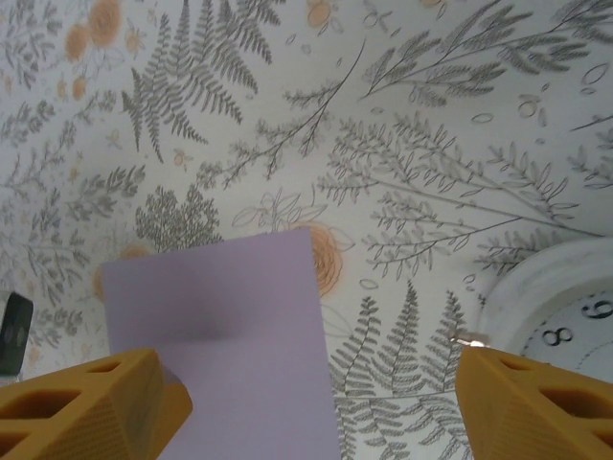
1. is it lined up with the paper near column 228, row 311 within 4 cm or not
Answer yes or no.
No
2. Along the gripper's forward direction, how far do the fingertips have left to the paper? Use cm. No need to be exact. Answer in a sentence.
Counting only the direction the gripper points, the paper is ahead of the jaw tips by 12 cm.
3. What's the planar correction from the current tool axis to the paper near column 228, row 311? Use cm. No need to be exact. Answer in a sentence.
To center the paper near column 228, row 311 on the tool axis, the gripper moves 5 cm left and 8 cm down.
